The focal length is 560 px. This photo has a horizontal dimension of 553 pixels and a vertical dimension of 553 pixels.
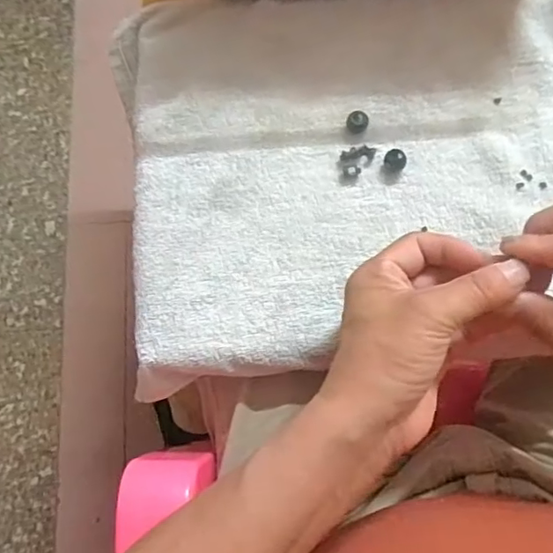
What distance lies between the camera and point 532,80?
16.37 inches

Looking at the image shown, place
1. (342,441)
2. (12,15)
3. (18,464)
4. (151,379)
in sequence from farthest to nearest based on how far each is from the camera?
(12,15) > (18,464) > (151,379) > (342,441)

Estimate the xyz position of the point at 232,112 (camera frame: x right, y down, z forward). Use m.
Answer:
(-0.034, -0.124, 0.421)

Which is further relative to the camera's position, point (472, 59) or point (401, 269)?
point (472, 59)

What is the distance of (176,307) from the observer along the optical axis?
381 millimetres

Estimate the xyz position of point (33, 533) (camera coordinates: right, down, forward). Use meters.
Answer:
(-0.353, 0.373, 0.811)

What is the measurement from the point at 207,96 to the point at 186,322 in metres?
0.176

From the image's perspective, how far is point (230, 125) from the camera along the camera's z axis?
16.48 inches

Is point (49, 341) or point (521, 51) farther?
point (49, 341)

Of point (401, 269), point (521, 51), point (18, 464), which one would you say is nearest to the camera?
point (401, 269)

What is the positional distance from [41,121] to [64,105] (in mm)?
52

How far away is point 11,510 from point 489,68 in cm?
84.3

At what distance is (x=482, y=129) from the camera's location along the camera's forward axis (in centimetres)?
41.0

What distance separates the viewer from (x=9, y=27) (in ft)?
3.531

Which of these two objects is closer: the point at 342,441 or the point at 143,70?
the point at 342,441

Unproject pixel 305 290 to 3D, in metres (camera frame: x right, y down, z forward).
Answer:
(0.020, 0.009, 0.381)

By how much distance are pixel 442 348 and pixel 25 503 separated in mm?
767

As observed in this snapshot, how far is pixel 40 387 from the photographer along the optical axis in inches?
34.43

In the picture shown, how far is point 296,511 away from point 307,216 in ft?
0.649

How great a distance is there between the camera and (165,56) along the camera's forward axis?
0.437 metres

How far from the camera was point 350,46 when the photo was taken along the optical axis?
431 millimetres

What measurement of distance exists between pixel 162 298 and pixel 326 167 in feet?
0.491

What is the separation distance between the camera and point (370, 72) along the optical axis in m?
0.423
